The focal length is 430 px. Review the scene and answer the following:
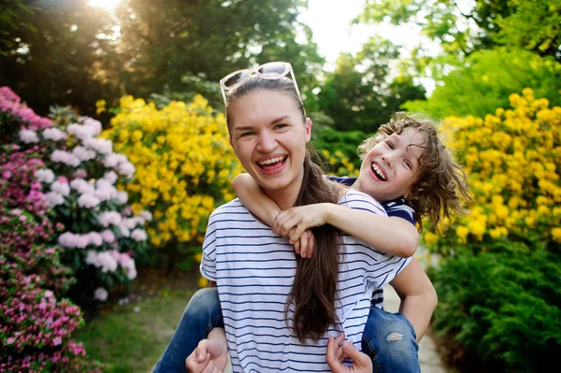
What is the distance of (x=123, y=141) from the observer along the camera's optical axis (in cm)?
465

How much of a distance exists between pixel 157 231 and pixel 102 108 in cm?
246

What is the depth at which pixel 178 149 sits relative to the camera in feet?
14.8

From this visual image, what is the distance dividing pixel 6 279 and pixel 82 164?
1549 millimetres

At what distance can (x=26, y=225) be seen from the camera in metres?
2.67

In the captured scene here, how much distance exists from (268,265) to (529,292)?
224 cm

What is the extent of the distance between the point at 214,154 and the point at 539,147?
10.3 ft

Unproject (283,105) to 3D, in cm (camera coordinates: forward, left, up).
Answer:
(134, -1, 26)

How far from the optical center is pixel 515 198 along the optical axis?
3.42 meters

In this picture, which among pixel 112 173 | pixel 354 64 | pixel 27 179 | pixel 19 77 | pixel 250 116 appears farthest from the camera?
pixel 354 64

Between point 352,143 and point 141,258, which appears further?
point 352,143

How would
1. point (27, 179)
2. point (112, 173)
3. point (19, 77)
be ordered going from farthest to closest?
1. point (19, 77)
2. point (112, 173)
3. point (27, 179)

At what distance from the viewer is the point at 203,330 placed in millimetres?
1478

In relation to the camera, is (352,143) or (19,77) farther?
(352,143)

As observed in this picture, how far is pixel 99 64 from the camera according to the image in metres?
7.89

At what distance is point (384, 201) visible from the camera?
176 cm

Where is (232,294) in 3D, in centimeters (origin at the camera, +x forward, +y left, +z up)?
(137, 16, -35)

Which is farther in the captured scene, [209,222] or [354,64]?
[354,64]

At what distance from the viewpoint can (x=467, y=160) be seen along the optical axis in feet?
12.5

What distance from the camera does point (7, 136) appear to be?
3426 millimetres

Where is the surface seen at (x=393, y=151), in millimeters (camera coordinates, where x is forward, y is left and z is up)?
(1767, -467, 143)

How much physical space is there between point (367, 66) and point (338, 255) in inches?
509

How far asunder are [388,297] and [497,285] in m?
2.00
